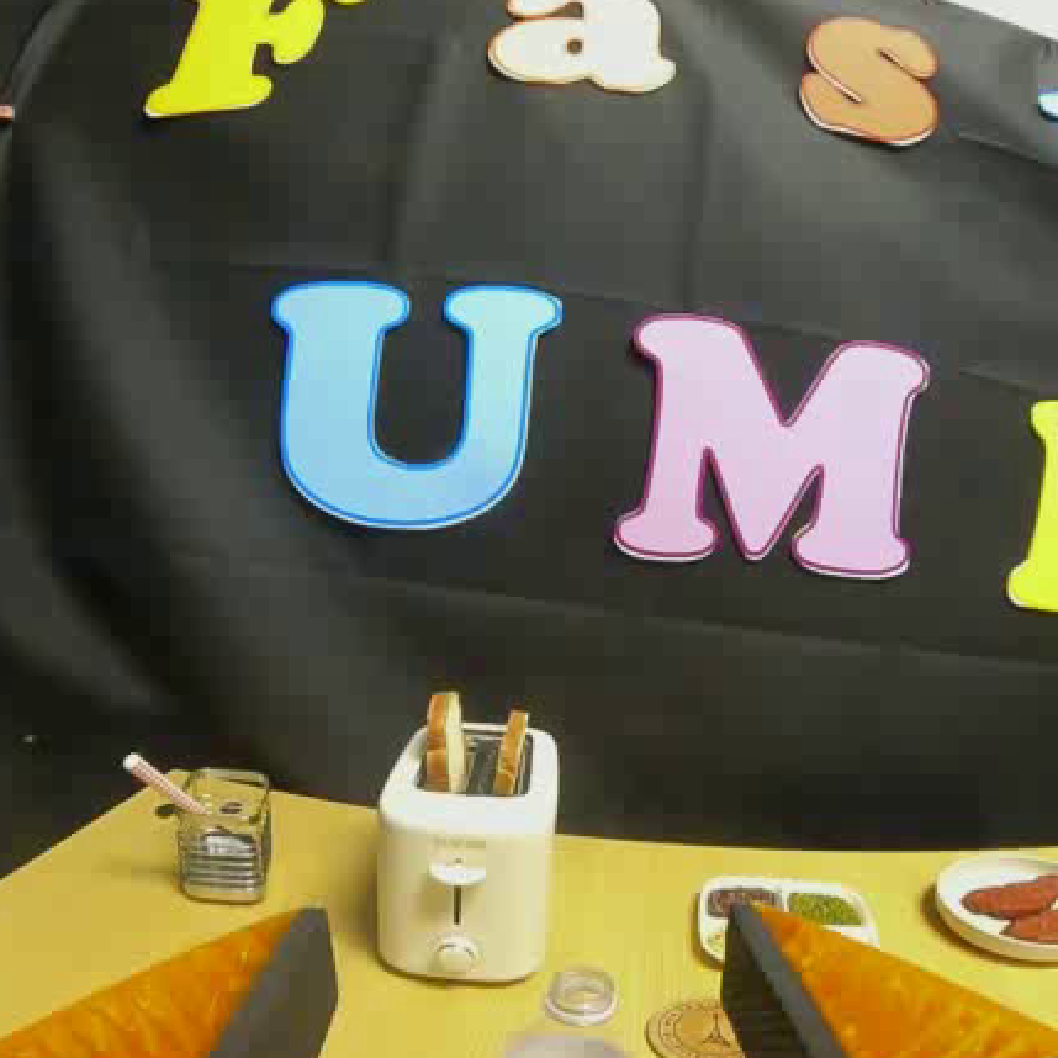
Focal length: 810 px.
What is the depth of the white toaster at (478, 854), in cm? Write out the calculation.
True size ≈ 11.3 cm
Edges: (381, 850), (551, 857)
Apparent size = √((551 − 381)² + (857 − 850)²) = 170 px
Depth = focal length × true size / apparent size = 810 × 11.3 / 170 = 53.8 cm
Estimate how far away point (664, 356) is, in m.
0.84
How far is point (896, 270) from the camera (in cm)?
83.9
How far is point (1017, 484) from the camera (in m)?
0.88
